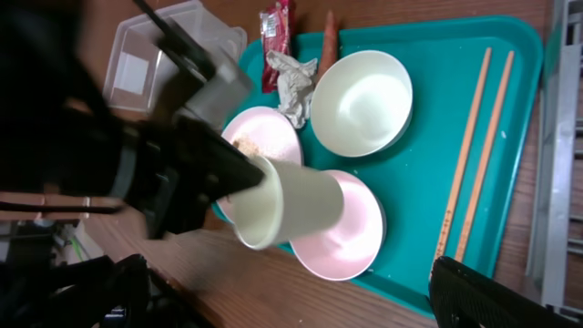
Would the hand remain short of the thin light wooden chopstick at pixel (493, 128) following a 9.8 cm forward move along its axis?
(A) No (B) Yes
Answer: B
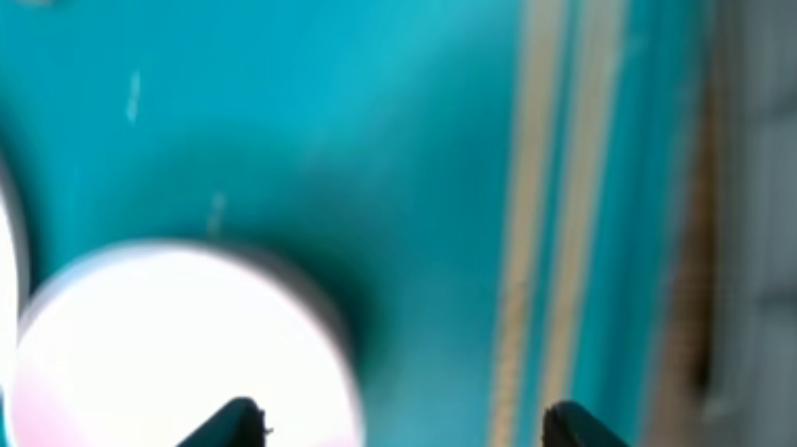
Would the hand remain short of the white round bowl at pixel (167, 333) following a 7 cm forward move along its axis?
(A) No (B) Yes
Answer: B
